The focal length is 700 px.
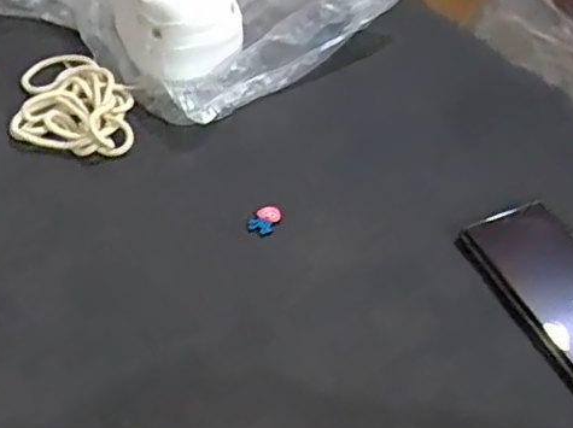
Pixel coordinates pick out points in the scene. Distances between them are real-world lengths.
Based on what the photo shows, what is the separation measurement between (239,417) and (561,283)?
25.0 centimetres

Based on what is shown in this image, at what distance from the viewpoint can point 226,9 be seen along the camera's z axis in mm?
656

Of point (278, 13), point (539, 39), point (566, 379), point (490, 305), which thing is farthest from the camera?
point (539, 39)

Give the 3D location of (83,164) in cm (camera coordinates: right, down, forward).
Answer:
(-17.8, -4.3, 60.7)

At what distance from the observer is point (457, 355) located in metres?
0.483

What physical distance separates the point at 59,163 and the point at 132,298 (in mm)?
172

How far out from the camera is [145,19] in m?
0.648

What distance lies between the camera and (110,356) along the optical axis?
48.3 cm

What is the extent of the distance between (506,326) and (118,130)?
1.195 ft

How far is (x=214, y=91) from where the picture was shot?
625 millimetres

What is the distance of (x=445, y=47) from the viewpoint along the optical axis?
77.1cm

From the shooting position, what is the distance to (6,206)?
583 mm

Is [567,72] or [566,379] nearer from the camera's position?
[566,379]

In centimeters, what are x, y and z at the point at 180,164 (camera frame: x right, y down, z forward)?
(-9.3, -4.3, 60.6)

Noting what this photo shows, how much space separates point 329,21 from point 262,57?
0.236 feet

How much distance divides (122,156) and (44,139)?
7.9cm

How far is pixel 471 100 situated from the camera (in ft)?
2.548

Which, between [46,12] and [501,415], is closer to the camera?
[501,415]

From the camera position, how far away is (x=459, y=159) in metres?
0.649

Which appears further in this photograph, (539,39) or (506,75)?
(539,39)

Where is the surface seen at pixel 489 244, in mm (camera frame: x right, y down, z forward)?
(155, 23, 538)

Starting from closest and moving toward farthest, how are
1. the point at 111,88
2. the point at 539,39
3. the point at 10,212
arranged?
the point at 10,212
the point at 111,88
the point at 539,39

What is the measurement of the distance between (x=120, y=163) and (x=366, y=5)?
0.280 meters
